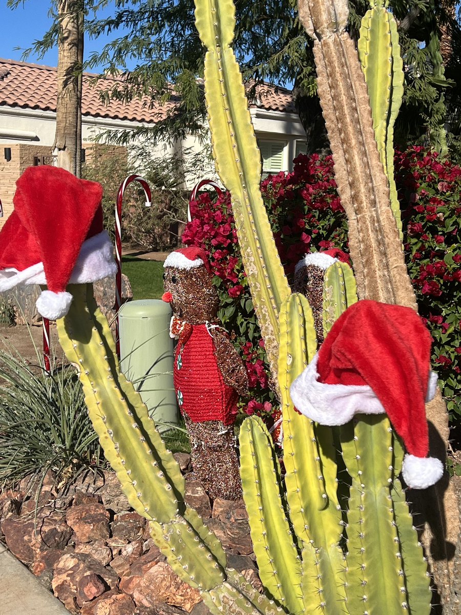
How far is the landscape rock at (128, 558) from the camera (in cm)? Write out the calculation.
Endpoints: (141, 539), (115, 572)
Physical size ≈ 21.2 cm
Apparent size = √((141 − 115)² + (572 − 539)²) = 42 px
Focal length ≈ 620 px
Depth = focal length × physical size ÷ apparent size = 620 × 21.2 ÷ 42 = 313.0 cm
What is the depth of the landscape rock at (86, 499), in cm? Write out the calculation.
Endpoints: (72, 501), (100, 498)
Physical size ≈ 16.9 cm
Apparent size = √((100 − 72)² + (501 − 498)²) = 28 px
Depth = focal length × physical size ÷ apparent size = 620 × 16.9 ÷ 28 = 374.2 cm
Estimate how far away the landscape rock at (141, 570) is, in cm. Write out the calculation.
Endpoints: (158, 550), (121, 590)
Physical size ≈ 25.8 cm
Apparent size = √((158 − 121)² + (590 − 550)²) = 54 px
Depth = focal length × physical size ÷ apparent size = 620 × 25.8 ÷ 54 = 296.2 cm
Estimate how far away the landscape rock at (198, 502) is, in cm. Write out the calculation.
Endpoints: (186, 481), (209, 518)
Physical size ≈ 24.7 cm
Apparent size = √((209 − 186)² + (518 − 481)²) = 44 px
Depth = focal length × physical size ÷ apparent size = 620 × 24.7 ÷ 44 = 348.0 cm
